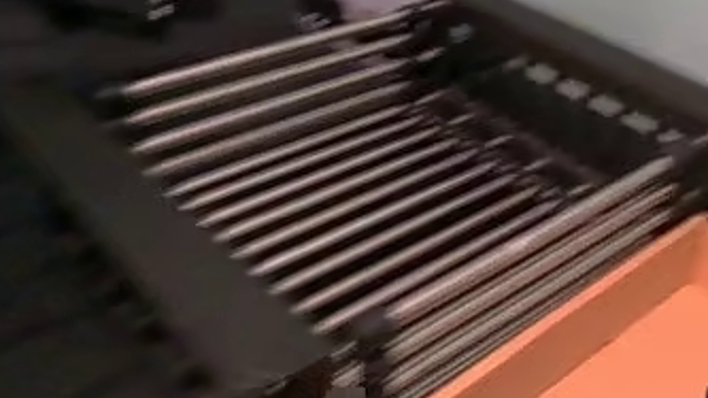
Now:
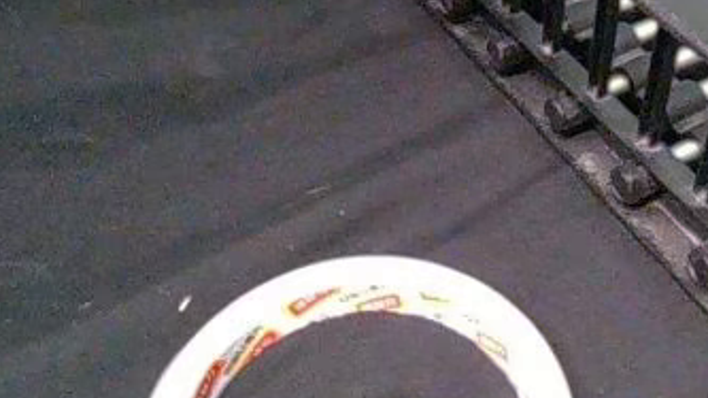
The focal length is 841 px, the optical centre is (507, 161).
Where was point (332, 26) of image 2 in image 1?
[13, 311]
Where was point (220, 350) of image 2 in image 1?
out of view
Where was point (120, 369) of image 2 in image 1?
out of view
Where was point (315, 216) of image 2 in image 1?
out of view
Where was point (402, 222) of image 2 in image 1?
out of view
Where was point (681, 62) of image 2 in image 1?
hidden
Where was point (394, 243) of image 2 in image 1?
out of view
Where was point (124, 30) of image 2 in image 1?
out of view
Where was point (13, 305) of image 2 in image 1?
out of view
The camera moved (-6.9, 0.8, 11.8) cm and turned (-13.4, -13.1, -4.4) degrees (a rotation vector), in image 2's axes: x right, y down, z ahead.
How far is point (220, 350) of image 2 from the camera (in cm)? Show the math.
Match in image 1: out of view, so can't triangulate
Depth by eye ≈ 19.4 cm
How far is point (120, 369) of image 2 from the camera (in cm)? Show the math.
Match in image 1: out of view, so can't triangulate
Depth by eye ≈ 20.0 cm
